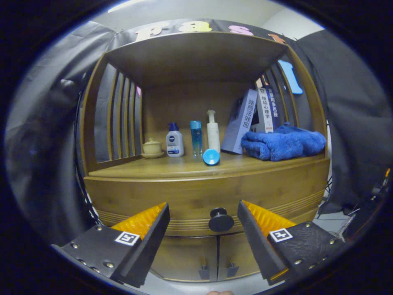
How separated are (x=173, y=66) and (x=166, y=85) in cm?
17.3

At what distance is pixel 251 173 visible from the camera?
199 mm

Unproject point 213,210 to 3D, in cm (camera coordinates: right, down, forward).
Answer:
(2.5, 11.7, 19.3)

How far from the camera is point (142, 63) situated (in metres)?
0.338

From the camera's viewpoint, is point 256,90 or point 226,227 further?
point 256,90

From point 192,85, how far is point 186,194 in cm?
55.1

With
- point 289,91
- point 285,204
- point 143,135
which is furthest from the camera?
point 143,135

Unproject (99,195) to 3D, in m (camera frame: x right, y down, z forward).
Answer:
(-0.203, 0.108, 0.206)

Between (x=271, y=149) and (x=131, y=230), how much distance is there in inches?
9.79

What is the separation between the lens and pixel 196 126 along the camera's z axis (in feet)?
1.616

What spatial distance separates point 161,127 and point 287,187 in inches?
20.80

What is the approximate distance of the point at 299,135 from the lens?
0.212 meters

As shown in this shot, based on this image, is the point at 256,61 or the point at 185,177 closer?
the point at 185,177

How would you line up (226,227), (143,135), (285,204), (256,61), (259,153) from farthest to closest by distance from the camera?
(143,135), (256,61), (259,153), (285,204), (226,227)

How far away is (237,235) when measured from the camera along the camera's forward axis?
0.189 metres

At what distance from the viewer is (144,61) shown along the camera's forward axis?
331 millimetres

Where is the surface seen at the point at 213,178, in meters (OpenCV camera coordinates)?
(0.026, 0.055, 0.197)

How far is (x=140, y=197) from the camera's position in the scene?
0.203m

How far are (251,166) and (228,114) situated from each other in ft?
1.326

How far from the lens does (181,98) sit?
0.566 meters

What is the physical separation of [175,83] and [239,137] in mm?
409

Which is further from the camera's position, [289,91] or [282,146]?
[289,91]

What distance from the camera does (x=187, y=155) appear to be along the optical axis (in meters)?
0.512
